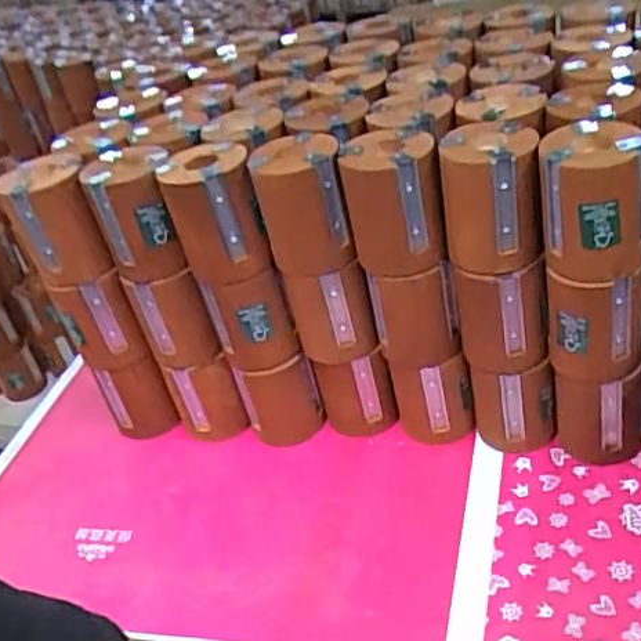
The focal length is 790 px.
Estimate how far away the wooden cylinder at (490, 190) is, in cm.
65.0
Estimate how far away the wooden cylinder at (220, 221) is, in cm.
70.4
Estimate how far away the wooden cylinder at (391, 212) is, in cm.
66.9
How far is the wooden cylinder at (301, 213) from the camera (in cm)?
69.3
